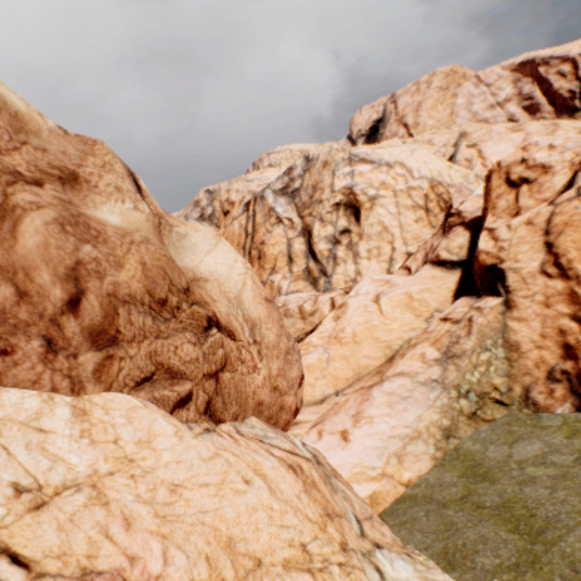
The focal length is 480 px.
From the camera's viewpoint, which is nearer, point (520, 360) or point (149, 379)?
point (149, 379)

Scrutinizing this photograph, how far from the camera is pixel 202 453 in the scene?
875 cm

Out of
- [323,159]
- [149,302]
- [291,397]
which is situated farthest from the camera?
[323,159]

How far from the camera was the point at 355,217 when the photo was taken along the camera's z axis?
108 feet

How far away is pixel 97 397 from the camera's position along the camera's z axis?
29.3 ft

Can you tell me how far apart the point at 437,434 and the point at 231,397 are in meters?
6.56

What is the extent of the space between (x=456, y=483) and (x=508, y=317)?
620 cm

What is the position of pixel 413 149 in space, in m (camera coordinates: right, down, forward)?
(9.16, -10.33, 36.13)

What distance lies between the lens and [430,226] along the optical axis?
32.1 metres

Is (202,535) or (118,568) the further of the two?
(202,535)

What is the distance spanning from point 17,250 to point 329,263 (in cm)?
2530

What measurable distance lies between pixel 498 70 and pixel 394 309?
251 ft

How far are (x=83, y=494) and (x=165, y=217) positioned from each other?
30.9ft

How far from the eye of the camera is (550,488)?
422 inches

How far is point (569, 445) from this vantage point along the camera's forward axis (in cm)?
1229

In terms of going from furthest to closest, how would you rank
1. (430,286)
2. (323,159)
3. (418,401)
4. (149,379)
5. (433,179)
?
(323,159) > (433,179) > (430,286) > (418,401) > (149,379)

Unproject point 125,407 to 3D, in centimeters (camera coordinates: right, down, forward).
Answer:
(-320, 230, 908)

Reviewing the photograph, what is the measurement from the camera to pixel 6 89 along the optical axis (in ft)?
35.7

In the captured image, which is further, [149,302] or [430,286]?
[430,286]

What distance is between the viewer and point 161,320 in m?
11.0

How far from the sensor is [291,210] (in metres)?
37.0

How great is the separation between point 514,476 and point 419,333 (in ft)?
23.1

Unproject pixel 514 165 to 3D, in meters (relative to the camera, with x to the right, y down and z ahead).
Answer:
(8.79, -4.81, 19.04)
